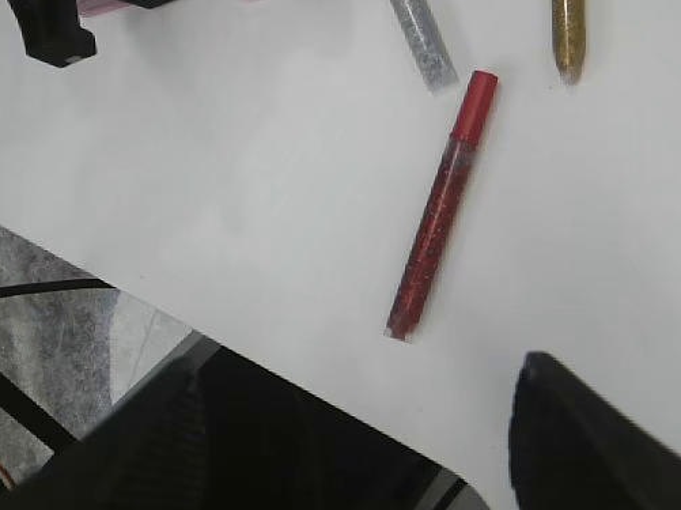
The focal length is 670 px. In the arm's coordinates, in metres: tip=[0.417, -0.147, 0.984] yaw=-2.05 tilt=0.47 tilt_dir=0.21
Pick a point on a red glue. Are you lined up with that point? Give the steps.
Red glue: at (443, 206)
Going straight down, the gripper lands at: (476, 257)
Error right in the image ≈ -0.014 m
Error up in the image ≈ 0.024 m
Image right, in the arm's axes = (cos(yaw), sin(yaw)) = (cos(-2.05), sin(-2.05)) = (-0.461, -0.887)
Image up, in the arm's axes = (-sin(yaw), cos(yaw)) = (0.887, -0.461)
Move = error right × image right + error up × image up = -0.014 × (-0.461, -0.887) + 0.024 × (0.887, -0.461) = (0.028, 0.001) m
Goal = tip + move = (0.417, -0.147) + (0.028, 0.001) = (0.445, -0.146) m
Length of the move = √(0.028² + 0.001²) = 0.028 m
Lined up (within 0.02 m)? 0.028 ≥ 0.02, so no
